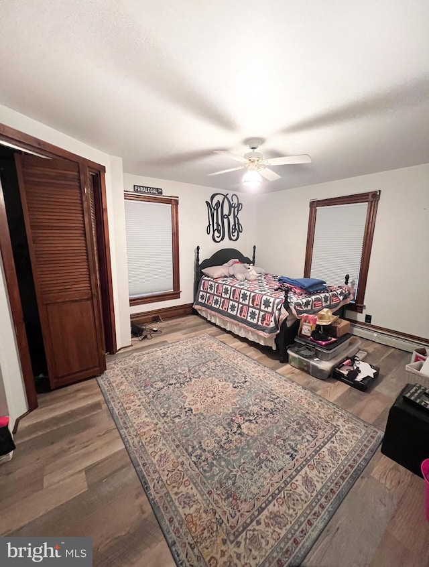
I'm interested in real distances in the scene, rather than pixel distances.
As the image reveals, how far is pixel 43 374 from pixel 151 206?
107 inches

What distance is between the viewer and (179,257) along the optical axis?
4.13 meters

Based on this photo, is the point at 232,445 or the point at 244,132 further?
the point at 244,132

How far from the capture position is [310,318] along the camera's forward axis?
2.61 meters

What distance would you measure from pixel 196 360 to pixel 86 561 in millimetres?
1784

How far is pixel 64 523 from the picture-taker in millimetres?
1162

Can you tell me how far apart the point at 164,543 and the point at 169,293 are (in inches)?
128

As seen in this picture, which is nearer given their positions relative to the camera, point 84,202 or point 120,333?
point 84,202

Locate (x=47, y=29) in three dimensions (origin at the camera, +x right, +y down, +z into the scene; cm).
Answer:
(-78, -119, 105)

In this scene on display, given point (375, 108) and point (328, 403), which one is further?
point (328, 403)

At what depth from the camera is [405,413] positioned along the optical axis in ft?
4.86

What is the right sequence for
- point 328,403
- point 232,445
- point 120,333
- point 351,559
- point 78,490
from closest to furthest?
point 351,559, point 78,490, point 232,445, point 328,403, point 120,333

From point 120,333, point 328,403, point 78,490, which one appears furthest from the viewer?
point 120,333

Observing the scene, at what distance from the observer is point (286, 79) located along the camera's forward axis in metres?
1.38

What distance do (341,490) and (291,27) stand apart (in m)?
2.48

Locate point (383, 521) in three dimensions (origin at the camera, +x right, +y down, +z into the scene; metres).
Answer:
(0.90, 1.27, 1.20)

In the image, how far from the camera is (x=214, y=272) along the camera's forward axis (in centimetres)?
411

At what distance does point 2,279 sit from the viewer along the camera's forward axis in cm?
168

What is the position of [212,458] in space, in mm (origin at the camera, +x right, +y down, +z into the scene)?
(-16, 1197, 1539)

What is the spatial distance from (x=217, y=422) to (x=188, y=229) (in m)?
3.19

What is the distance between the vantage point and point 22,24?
3.37 ft

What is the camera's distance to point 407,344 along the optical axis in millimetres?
3043

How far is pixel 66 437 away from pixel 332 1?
2921 mm
